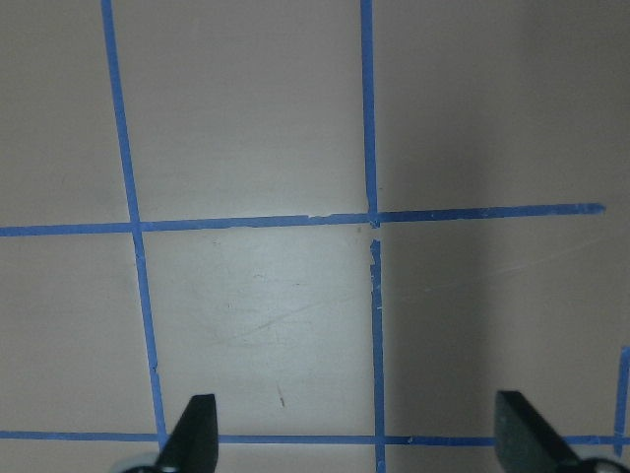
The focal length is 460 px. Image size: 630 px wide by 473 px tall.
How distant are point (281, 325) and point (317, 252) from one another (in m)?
0.086

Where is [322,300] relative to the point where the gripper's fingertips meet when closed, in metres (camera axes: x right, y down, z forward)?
(-0.008, 0.004, 0.298)

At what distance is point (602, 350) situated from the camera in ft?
1.448

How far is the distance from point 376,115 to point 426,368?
254 mm

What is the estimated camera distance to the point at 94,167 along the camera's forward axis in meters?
0.452

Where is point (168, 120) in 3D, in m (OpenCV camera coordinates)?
(-0.142, -0.112, 0.436)

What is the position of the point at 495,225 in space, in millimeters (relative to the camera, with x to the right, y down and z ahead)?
(166, -12, 427)

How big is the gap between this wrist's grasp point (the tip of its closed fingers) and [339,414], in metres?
0.346

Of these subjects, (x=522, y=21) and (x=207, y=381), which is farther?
(x=207, y=381)

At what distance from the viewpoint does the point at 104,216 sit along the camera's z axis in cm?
46.1

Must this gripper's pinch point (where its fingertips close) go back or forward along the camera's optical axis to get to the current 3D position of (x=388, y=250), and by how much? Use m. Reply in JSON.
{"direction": "forward", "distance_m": 0.281}

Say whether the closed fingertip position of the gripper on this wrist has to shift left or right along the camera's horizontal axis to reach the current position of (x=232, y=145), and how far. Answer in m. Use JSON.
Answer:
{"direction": "left", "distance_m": 0.093}

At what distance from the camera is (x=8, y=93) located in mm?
444

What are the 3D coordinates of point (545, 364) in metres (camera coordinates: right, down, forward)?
(0.225, 0.124, 0.450)

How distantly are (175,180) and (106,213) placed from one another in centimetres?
8.1

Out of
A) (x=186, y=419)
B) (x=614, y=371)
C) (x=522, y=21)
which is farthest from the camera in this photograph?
(x=614, y=371)

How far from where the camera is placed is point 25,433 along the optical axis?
522 mm

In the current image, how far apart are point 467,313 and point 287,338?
181 mm

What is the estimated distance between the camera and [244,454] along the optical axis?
502 mm

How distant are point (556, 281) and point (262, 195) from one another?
0.958 feet

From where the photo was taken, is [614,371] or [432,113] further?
[614,371]

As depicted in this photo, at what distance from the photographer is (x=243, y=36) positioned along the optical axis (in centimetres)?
41.4

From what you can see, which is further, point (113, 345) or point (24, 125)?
point (113, 345)

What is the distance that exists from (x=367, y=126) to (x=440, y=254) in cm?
14.0

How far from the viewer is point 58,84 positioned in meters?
0.438

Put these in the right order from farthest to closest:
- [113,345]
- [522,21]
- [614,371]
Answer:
1. [113,345]
2. [614,371]
3. [522,21]

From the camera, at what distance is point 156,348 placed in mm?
485
